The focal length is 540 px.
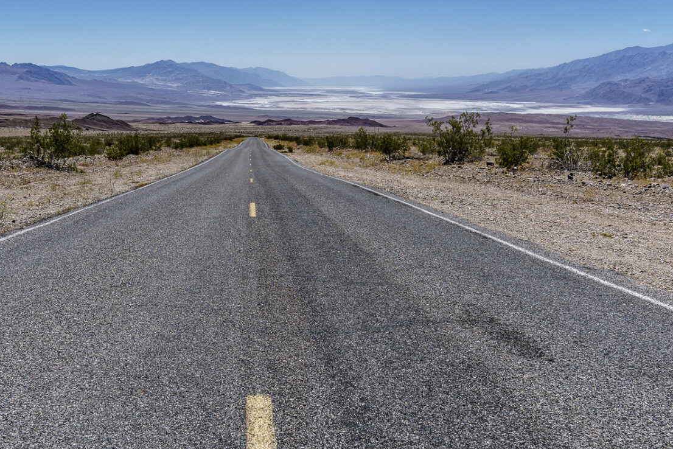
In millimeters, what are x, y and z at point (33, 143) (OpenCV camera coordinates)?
(-14320, -3809, 24355)

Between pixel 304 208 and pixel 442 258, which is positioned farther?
pixel 304 208

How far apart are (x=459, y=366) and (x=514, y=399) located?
0.55m

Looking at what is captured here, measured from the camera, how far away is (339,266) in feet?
23.6

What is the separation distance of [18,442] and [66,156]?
82.6 ft

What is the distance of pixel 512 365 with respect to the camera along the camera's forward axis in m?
4.24

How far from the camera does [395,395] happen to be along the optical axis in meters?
3.57

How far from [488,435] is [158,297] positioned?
371 cm

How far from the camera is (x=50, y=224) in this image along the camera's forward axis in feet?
32.6

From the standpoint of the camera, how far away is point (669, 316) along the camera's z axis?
223 inches

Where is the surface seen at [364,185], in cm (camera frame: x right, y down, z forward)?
(89, -130, 1938)

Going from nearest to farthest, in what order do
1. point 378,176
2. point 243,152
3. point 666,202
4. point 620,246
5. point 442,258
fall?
point 442,258
point 620,246
point 666,202
point 378,176
point 243,152

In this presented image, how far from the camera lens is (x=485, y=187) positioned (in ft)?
66.2

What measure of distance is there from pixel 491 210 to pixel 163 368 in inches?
453

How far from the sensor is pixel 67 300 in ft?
17.5

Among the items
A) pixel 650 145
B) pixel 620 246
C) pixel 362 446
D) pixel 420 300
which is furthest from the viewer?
pixel 650 145

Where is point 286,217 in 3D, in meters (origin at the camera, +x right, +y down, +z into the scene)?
(-1.09, -0.12, 11.46)

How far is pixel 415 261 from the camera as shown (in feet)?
25.0

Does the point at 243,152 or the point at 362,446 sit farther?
the point at 243,152

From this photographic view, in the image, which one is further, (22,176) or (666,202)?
(22,176)

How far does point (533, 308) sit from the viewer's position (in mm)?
5723

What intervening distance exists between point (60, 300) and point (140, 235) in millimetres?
3790

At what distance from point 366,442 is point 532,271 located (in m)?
5.03
